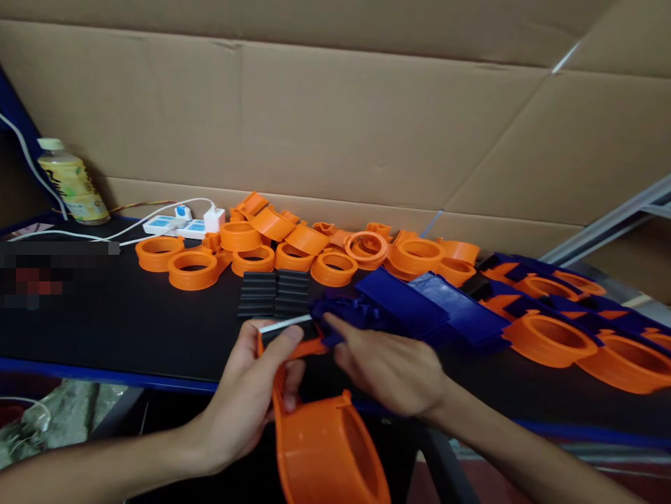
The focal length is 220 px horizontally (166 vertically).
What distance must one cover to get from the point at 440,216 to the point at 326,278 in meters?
0.317

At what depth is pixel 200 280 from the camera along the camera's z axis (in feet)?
1.038

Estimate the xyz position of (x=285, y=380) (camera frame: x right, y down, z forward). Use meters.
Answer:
(-0.047, 0.157, 0.206)

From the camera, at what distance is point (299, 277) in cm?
38.4

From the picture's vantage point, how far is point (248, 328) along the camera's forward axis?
227mm

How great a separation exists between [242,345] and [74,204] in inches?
19.29

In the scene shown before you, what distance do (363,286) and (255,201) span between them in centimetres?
29.4

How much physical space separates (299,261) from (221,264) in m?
0.147

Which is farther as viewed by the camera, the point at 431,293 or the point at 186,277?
the point at 431,293

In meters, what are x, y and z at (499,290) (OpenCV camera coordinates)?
(0.260, 0.083, 0.454)

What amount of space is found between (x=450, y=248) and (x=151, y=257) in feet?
1.866

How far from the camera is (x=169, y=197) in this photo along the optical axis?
41.8cm

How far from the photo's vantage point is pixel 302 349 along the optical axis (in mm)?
223

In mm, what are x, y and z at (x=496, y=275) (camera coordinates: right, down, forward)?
(340, 68, 604)

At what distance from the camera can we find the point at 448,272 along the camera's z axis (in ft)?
1.689

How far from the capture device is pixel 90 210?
34.3cm

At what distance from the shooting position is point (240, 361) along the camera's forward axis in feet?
0.613

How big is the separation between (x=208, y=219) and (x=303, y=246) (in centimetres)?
20.0

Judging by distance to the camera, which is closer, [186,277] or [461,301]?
[186,277]

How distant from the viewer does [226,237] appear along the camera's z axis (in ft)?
1.189
